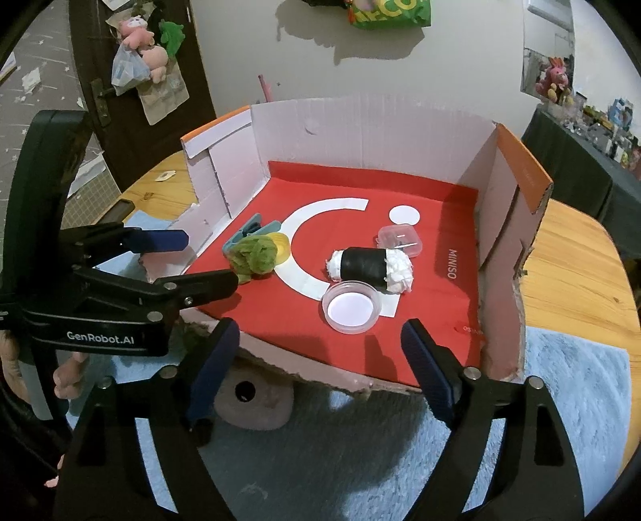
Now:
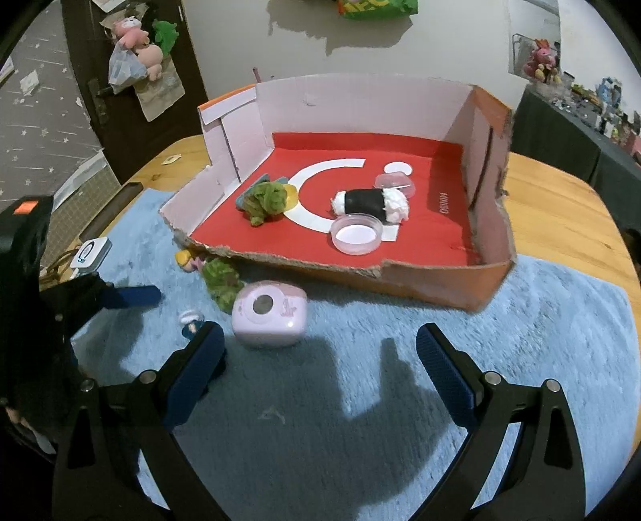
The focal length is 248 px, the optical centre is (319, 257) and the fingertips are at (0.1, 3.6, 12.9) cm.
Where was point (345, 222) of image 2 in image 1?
[339, 290]
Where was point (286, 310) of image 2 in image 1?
[268, 401]
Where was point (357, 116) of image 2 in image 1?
[363, 149]
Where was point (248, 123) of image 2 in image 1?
[240, 152]
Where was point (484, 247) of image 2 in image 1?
[491, 333]
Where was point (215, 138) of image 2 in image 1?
[202, 172]
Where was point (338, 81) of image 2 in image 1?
[344, 107]
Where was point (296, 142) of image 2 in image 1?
[294, 174]
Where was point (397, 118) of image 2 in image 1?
[409, 154]
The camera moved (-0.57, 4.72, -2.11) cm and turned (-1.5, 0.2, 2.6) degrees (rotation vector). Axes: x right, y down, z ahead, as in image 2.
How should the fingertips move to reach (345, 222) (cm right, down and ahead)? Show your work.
In image 1: (339, 290)
Lens distortion: small
Corrected for the turn = (339, 290) rotated by (1.5, -0.2, -2.6) degrees = (339, 282)
Disparity in y = 282 - 222 = 60 px
Pixels from centre = 282 - 257 = 25 px
Depth = (focal length × move down - pixels from centre × move ahead) / disparity = (248 × 4.72 - 25 × (-2.11)) / 60 = (1170.56 - (-52.75)) / 60 = 1223.31 / 60 = 20.4 cm
Right of the camera = (x - centre x) × depth / focal length = (345 - 319) × 20.4 / 248 = 2.1 cm
Down from the camera = (y - centre y) × depth / focal length = (222 - 257) × 20.4 / 248 = -2.9 cm
From the fingertips = (right, down, depth) - fingertips = (2.1, -2.9, 20.4) - (0.1, 3.6, 12.9) = (2.0, -6.5, 7.5) cm
Between the fingers? no
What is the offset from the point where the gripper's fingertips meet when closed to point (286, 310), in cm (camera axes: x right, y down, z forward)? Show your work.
In image 1: (268, 401)
Lens distortion: too large to triangulate
Estimated depth ≈ 14.2 cm
Right of the camera = (x - centre x) × depth / focal length = (286 - 319) × 14.2 / 248 = -1.9 cm
Down from the camera = (y - centre y) × depth / focal length = (310 - 257) × 14.2 / 248 = 3.0 cm
From the fingertips = (right, down, depth) - fingertips = (-1.9, 3.0, 14.2) - (0.1, 3.6, 12.9) = (-2.0, -0.6, 1.3) cm
Between the fingers? maybe
